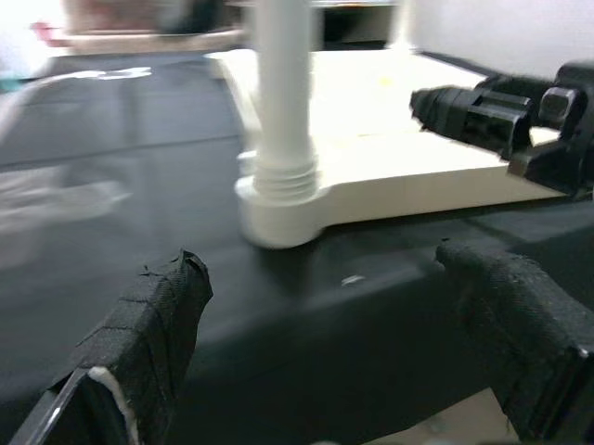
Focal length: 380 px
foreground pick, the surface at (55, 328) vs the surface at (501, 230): surface at (55, 328)
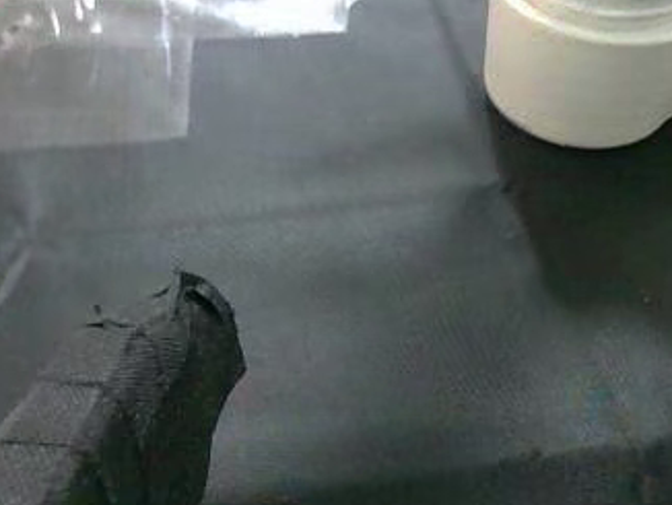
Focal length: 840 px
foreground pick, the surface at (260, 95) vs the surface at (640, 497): surface at (640, 497)
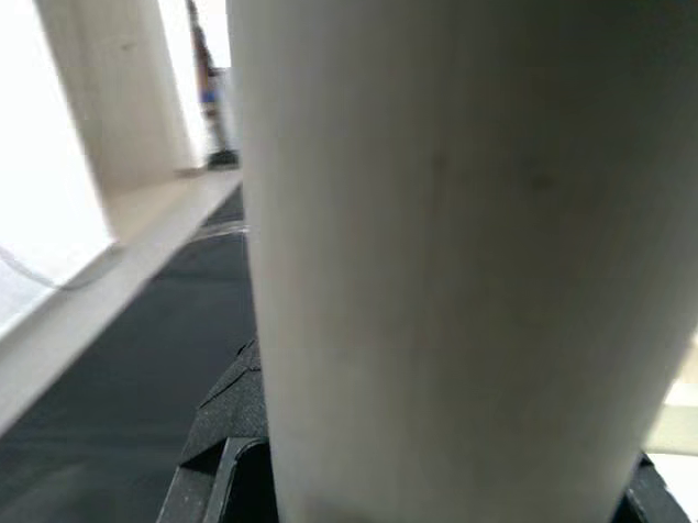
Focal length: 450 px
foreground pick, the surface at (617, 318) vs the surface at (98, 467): surface at (617, 318)
